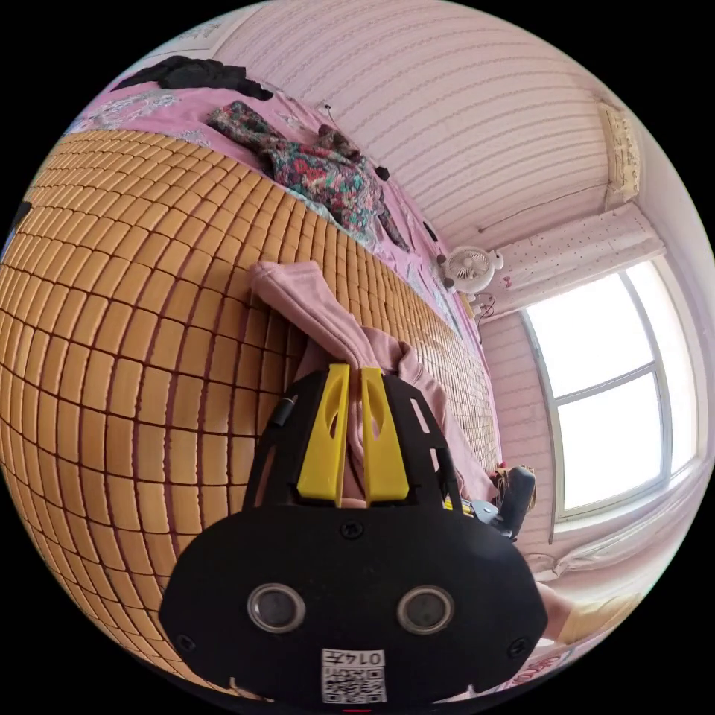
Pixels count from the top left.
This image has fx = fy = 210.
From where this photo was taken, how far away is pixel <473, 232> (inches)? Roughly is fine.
74 inches
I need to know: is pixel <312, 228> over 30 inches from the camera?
Nope
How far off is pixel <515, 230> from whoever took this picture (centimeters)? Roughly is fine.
173 centimeters
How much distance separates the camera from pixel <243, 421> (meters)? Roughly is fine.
0.19 meters
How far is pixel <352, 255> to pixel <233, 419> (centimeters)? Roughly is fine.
42 centimeters
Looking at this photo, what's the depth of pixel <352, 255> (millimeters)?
447 millimeters
